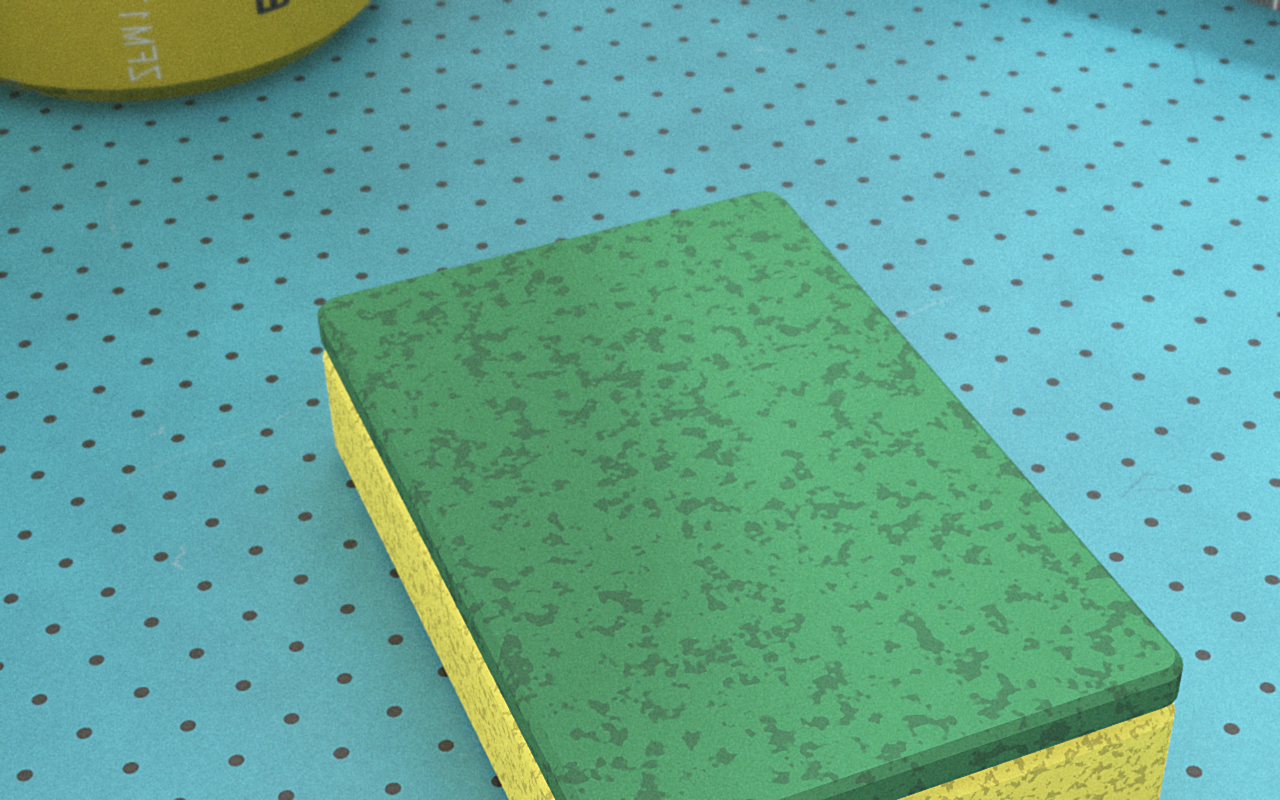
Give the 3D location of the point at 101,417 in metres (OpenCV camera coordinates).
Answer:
(-0.077, 0.003, 0.317)

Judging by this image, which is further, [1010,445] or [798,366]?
[1010,445]

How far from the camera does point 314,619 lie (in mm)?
283

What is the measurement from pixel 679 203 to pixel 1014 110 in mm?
64

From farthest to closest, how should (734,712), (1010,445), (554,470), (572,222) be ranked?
(572,222) > (1010,445) > (554,470) > (734,712)

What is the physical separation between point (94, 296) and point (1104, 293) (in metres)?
0.15

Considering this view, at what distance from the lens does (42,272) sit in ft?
1.14

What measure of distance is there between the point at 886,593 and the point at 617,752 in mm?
38

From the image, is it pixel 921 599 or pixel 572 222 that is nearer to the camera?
pixel 921 599

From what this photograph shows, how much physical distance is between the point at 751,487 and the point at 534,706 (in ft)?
0.14

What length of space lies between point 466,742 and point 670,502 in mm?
38

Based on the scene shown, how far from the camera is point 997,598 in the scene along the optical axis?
247 millimetres

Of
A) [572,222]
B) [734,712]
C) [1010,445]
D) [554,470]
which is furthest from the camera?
[572,222]

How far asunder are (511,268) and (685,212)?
0.03m

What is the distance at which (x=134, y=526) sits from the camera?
298 mm

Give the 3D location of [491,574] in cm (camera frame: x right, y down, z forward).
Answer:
(-1.7, 2.0, 25.2)

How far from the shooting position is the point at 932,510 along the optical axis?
0.850 feet

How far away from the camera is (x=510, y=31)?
1.324 ft

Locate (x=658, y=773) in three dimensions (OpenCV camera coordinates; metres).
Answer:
(0.002, 0.038, 0.228)

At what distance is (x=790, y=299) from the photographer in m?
0.29

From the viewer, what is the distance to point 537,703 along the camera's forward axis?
0.24 meters

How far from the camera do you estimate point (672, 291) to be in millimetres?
295

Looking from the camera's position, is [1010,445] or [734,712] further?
[1010,445]
